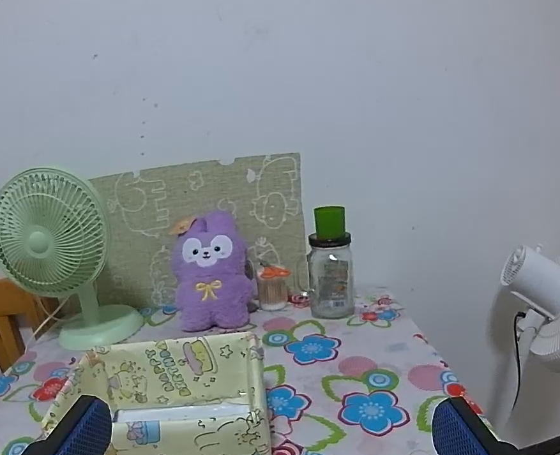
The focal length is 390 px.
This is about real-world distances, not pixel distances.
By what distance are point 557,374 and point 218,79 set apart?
1.170 m

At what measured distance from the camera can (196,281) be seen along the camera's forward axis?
2.148 feet

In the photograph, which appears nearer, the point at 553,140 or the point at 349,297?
the point at 349,297

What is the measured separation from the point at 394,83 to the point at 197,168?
424 millimetres

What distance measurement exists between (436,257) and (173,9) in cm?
74.5

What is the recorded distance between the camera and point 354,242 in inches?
30.87

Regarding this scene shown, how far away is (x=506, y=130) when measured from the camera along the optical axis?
2.472 ft

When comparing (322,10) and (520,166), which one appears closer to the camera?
(322,10)

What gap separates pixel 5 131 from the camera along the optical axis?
2.285ft

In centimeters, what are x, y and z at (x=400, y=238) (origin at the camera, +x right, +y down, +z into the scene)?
(24.7, 1.9, 78.7)

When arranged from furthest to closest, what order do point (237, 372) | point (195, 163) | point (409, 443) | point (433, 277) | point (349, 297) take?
point (433, 277), point (195, 163), point (349, 297), point (237, 372), point (409, 443)

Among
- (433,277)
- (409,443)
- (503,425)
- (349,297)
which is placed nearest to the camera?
(409,443)

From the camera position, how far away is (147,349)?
40.4 centimetres

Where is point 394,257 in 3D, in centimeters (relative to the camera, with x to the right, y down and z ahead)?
(23.8, 5.8, 79.2)

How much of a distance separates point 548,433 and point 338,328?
0.974 m

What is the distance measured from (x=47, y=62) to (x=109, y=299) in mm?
540

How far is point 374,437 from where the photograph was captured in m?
0.355

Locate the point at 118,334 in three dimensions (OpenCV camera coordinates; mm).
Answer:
(-288, 184, 638)

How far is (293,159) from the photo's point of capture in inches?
29.60

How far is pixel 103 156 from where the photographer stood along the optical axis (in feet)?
2.387

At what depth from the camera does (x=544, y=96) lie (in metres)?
0.740

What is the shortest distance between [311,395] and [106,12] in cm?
79.7

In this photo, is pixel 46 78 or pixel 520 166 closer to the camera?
pixel 46 78
